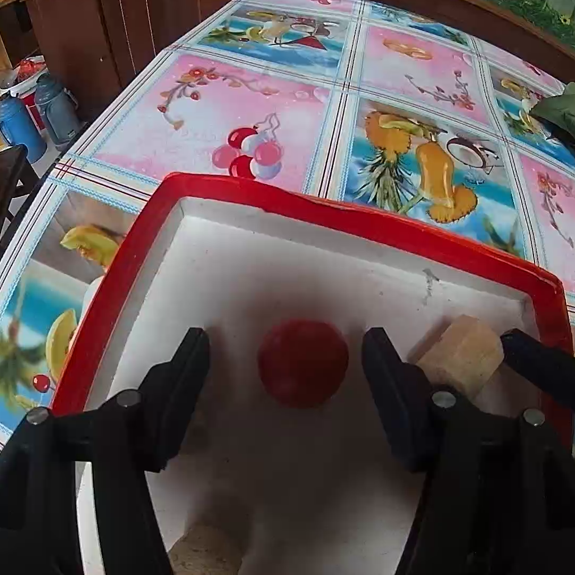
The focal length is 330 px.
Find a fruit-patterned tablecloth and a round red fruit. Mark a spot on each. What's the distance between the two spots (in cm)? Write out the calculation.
Fruit-patterned tablecloth: pixel (236, 106), depth ≈ 19.8 cm
Round red fruit: pixel (303, 370), depth ≈ 9.8 cm
Gap in the image plane ≈ 13.7 cm
Depth gap = 19.8 - 9.8 = 10.0 cm
Distance = sqrt(gap in the image plane^2 + depth gap^2) = sqrt(13.7^2 + 10.0^2) = 17.0 cm
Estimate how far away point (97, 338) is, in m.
0.103
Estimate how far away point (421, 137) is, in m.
0.202
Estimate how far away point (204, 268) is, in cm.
14.0
